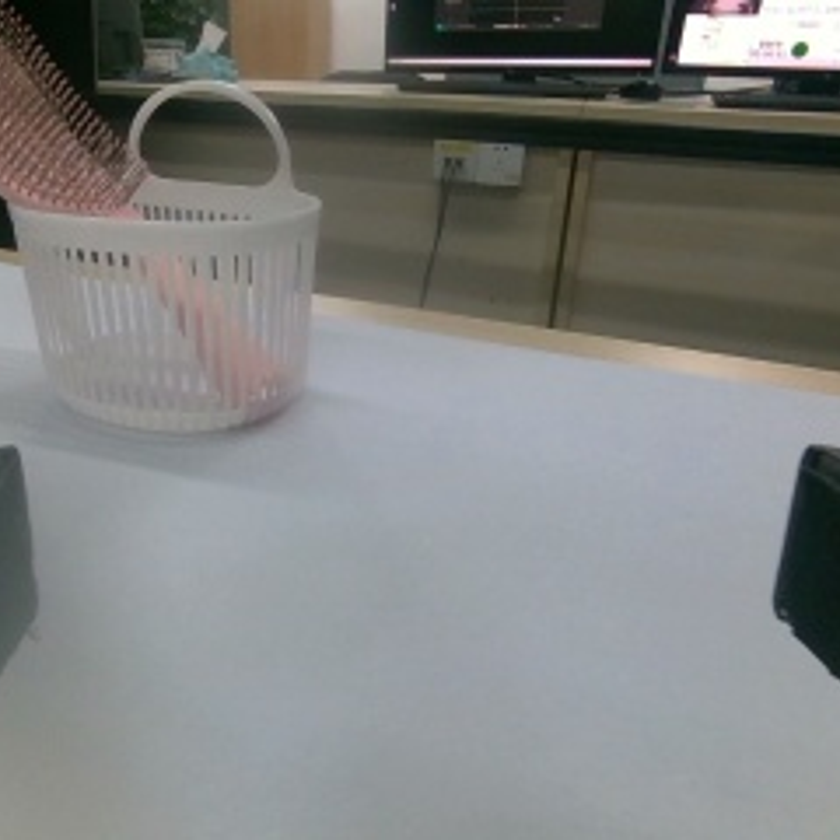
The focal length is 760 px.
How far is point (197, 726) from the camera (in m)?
0.196
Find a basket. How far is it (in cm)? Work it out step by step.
Pixel: (169, 292)
Endpoints: (28, 294), (315, 231)
Size in the image = sqrt((315 - 28)^2 + (294 - 231)^2) = 294 px
Actual size ≈ 12.8 cm
Distance = focal length * actual size / size in the image = 760 * 12.8 / 294 = 33.1 cm
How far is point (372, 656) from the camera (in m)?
0.219
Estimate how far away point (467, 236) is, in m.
1.510
